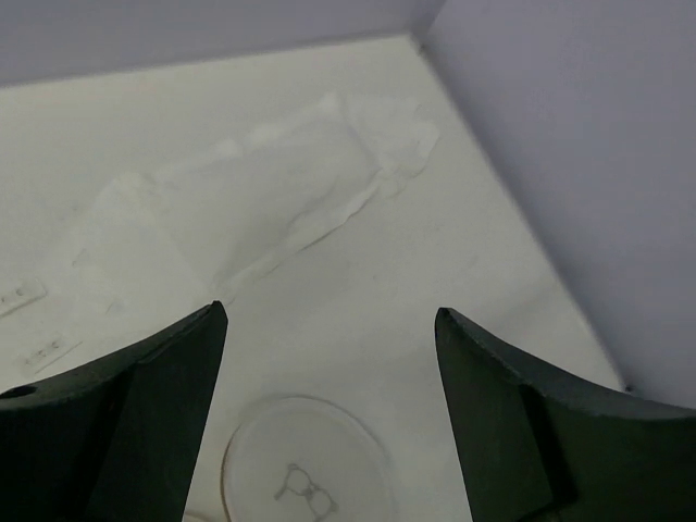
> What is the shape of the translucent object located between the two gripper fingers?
Round
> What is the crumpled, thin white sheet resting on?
The white surface
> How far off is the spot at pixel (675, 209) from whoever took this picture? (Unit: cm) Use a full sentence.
In camera coordinates, the spot at pixel (675, 209) has a depth of 49.8 centimeters.
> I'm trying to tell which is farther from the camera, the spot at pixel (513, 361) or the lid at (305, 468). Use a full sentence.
Between the lid at (305, 468) and the spot at pixel (513, 361), the one that lies farther from the camera is the lid at (305, 468).
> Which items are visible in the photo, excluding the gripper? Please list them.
Crumpled white sheet, round translucent object, small pale strips, white surface, walls
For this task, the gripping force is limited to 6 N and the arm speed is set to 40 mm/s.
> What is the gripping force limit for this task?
The gripping force is limited to 6 N.
